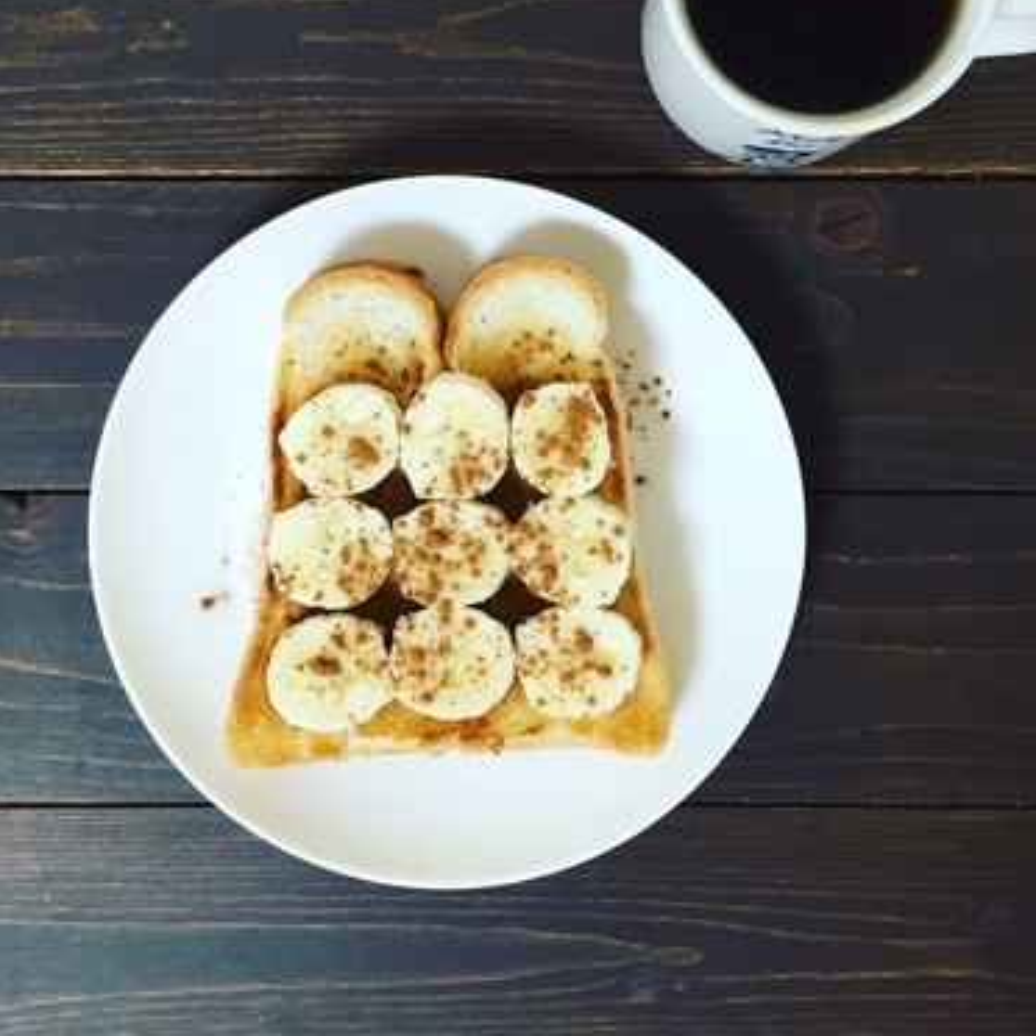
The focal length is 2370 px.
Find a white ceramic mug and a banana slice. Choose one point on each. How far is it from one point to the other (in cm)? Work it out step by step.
White ceramic mug: pixel (973, 26), depth ≈ 57.0 cm
Banana slice: pixel (577, 661), depth ≈ 61.6 cm
Gap across the image ≈ 18.4 cm
Depth gap = 61.6 - 57.0 = 4.6 cm
Straight-line distance = √(gap across the image² + depth gap²) = √(18.4² + 4.6²) = 19.0 cm
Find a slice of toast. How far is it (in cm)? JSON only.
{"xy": [399, 357], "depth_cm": 63.2}
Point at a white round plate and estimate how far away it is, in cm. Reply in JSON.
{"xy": [218, 538], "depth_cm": 63.5}
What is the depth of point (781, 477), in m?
0.630
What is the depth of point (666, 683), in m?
0.628
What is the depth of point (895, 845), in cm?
66.6
